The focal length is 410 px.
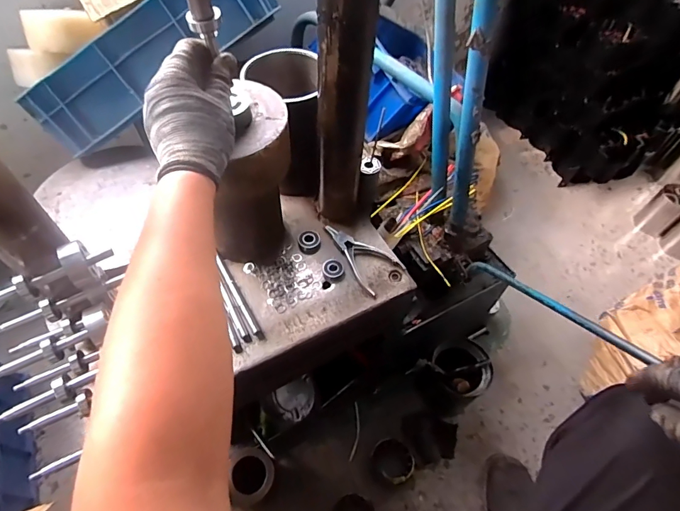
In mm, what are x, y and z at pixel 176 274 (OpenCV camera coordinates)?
(-121, 14, 296)

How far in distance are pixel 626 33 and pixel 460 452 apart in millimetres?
1191

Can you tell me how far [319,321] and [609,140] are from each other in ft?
3.897

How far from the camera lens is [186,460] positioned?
0.765ft

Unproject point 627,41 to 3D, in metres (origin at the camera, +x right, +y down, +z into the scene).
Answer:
(0.788, -0.590, 1.160)

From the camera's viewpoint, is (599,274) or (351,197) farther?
(599,274)

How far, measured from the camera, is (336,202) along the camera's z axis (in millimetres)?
648

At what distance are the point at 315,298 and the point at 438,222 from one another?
12.51 inches

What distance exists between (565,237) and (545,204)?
0.121 meters

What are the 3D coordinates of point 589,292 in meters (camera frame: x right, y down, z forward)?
(0.675, 0.100, 1.150)

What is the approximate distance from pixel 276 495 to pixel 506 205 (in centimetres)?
100.8

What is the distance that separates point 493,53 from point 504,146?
1.097 feet

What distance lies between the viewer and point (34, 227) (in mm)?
415

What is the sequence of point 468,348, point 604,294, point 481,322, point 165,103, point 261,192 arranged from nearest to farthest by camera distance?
point 165,103
point 261,192
point 468,348
point 481,322
point 604,294

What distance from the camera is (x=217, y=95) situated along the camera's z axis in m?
0.384

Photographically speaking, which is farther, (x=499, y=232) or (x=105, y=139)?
(x=499, y=232)

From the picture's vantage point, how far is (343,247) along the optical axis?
2.044 feet

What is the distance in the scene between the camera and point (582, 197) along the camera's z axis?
1.287 meters

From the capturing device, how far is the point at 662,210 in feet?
3.860

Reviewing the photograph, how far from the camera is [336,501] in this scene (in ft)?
2.700

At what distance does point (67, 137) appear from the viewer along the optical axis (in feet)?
2.128

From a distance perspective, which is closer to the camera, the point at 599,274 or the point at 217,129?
the point at 217,129

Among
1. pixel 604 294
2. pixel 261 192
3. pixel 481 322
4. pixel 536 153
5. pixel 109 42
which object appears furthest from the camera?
pixel 536 153
